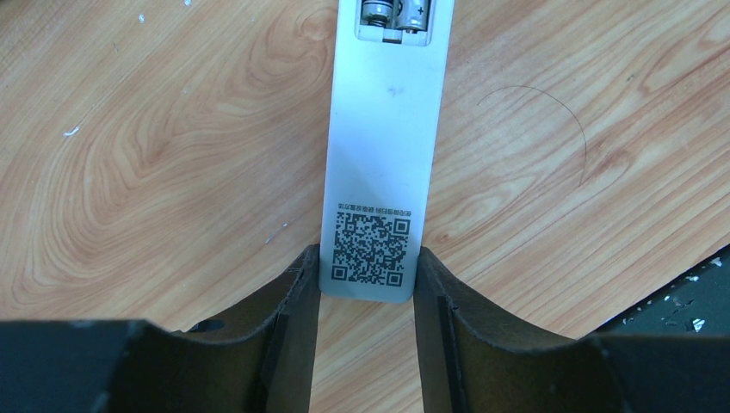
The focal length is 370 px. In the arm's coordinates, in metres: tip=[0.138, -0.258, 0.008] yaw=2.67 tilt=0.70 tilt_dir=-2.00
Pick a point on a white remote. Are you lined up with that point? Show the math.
White remote: pixel (383, 155)
Where the gripper would land, going straight down: (368, 253)
Offset right in the image ≈ 0.005 m
Offset up in the image ≈ 0.040 m
Image right, in the arm's axes = (cos(yaw), sin(yaw)) = (cos(2.67), sin(2.67)) = (-0.891, 0.454)
Image up, in the arm's axes = (-sin(yaw), cos(yaw)) = (-0.454, -0.891)
Move = offset right × image right + offset up × image up = 0.005 × (-0.891, 0.454) + 0.040 × (-0.454, -0.891) = (-0.023, -0.033) m
Target = tip + move = (0.138, -0.258) + (-0.023, -0.033) = (0.115, -0.291) m
Distance to move = √((-0.023)² + (-0.033)²) = 0.040 m
Lined up (within 0.02 m)? 0.040 ≥ 0.02, so no
